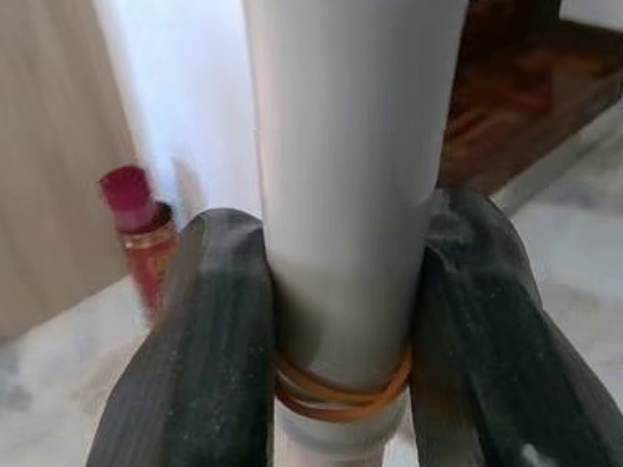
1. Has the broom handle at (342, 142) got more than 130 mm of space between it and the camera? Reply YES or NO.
NO
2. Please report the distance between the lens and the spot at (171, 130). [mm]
~1011 mm
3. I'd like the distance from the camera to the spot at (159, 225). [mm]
~1022 mm
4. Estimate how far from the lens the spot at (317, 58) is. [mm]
~62 mm
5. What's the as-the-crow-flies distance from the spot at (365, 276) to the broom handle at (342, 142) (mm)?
~18 mm
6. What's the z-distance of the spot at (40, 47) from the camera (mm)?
~961 mm
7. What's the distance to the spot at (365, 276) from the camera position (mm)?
~77 mm
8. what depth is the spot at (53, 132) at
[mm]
~1032 mm
